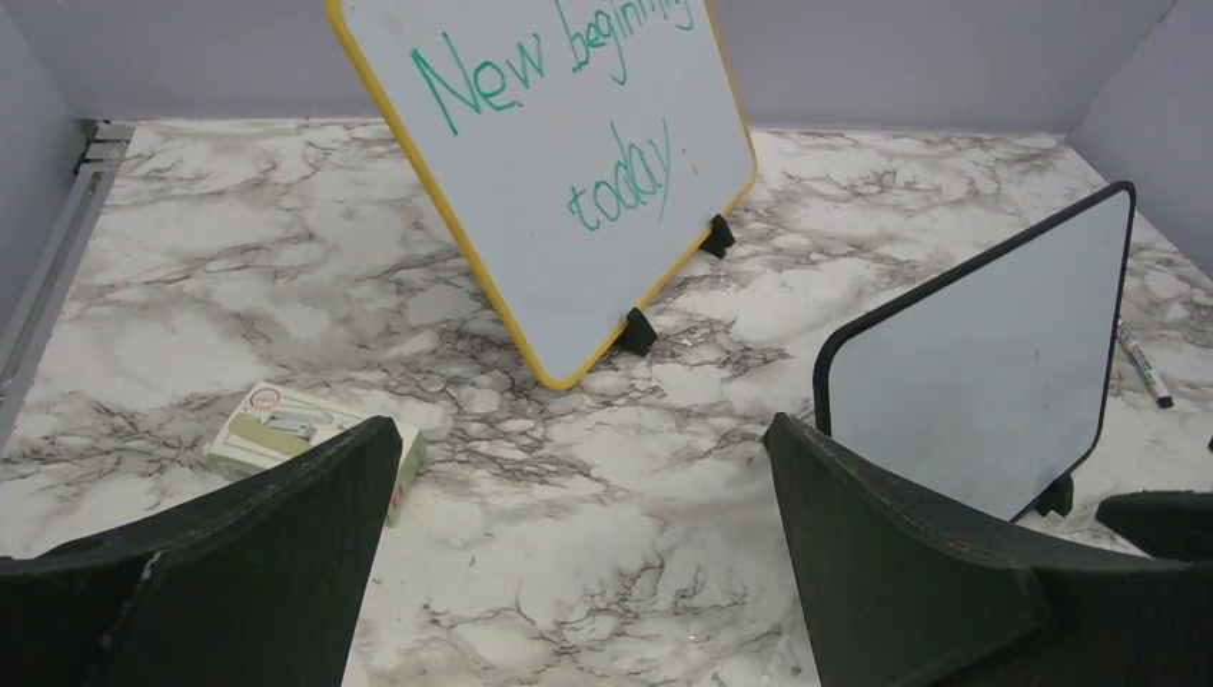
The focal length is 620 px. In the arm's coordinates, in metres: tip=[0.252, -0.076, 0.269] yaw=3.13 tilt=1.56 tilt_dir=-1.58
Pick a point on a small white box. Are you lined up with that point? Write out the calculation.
Small white box: pixel (283, 421)
Going straight down, the gripper lands at: (528, 673)
Error right in the image ≈ -0.160 m
Error up in the image ≈ 0.127 m
Image right, in the arm's axes = (cos(yaw), sin(yaw)) = (cos(3.13), sin(3.13)) = (-1.000, 0.012)
Image up, in the arm's axes = (-sin(yaw), cos(yaw)) = (-0.012, -1.000)
Move = error right × image right + error up × image up = -0.160 × (-1.000, 0.012) + 0.127 × (-0.012, -1.000) = (0.158, -0.129) m
New position = tip + move = (0.252, -0.076) + (0.158, -0.129) = (0.410, -0.205) m
Length of the move = √(0.158² + (-0.129)²) = 0.204 m
Lined up (within 0.02 m)? 0.204 ≥ 0.02, so no
